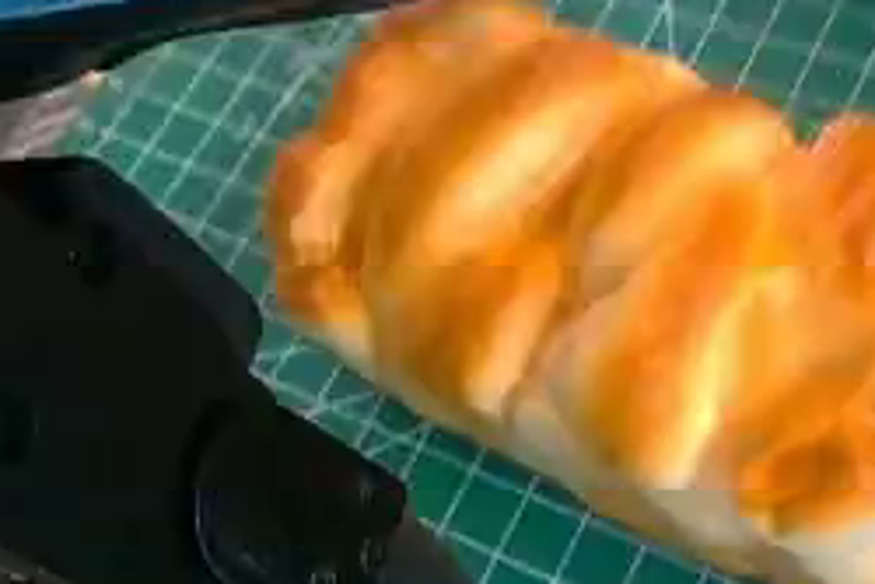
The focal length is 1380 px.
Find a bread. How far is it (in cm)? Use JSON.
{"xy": [768, 344], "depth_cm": 16.6}
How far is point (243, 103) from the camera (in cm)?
24.9
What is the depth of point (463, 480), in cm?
20.4
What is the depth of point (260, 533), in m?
0.091
